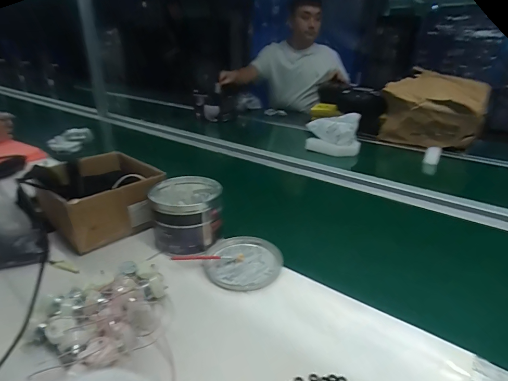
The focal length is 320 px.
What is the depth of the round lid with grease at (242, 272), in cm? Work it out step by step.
Edge pixels: (202, 263), (283, 263)
Real size ≈ 14.1 cm
Apparent size = 283 - 202 = 81 px
Distance = focal length · real size / apparent size = 320 · 14.1 / 81 = 55.7 cm
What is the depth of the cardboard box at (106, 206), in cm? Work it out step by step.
Edge pixels: (48, 220), (166, 173)
Real size ≈ 26.0 cm
Apparent size = √((166 - 48)² + (220 - 173)²) = 127 px
Distance = focal length · real size / apparent size = 320 · 26.0 / 127 = 65.5 cm
